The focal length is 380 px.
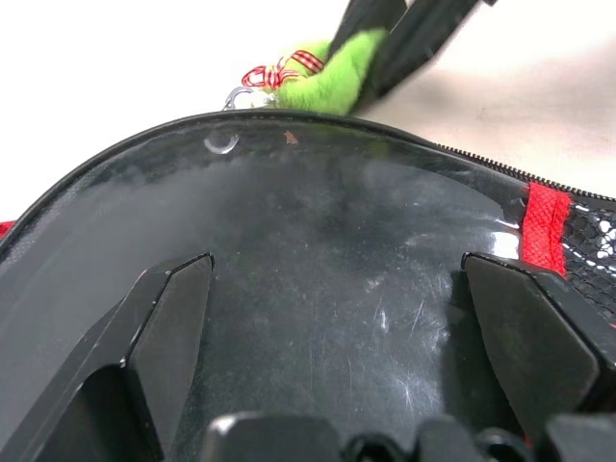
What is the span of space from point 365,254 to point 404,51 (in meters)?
0.077

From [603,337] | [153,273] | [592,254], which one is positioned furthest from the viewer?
[592,254]

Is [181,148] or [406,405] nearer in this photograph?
[406,405]

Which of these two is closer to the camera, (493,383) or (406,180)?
(493,383)

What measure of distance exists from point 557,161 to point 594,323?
0.301 feet

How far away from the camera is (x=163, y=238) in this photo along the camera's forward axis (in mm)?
120

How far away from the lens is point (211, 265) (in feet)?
0.352

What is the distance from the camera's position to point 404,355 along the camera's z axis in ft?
0.309

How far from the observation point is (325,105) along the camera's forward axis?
150 mm

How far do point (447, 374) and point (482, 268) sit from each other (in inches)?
1.09

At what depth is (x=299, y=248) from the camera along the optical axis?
4.45 inches

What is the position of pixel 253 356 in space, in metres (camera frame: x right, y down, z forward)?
(-0.013, 0.030, 0.095)

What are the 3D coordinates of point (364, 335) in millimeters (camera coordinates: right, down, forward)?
(15, 26, 98)

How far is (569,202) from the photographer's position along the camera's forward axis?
0.371ft

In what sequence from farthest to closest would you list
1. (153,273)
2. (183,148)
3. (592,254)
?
(183,148), (592,254), (153,273)

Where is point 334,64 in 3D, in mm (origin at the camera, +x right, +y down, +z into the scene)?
(11, -65, 145)

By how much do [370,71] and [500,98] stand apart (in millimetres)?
55

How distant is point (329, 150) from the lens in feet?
0.436

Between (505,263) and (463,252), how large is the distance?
23mm

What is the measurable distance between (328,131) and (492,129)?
0.064m

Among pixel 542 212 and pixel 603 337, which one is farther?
pixel 542 212

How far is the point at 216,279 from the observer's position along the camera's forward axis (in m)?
0.109

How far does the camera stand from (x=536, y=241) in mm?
108
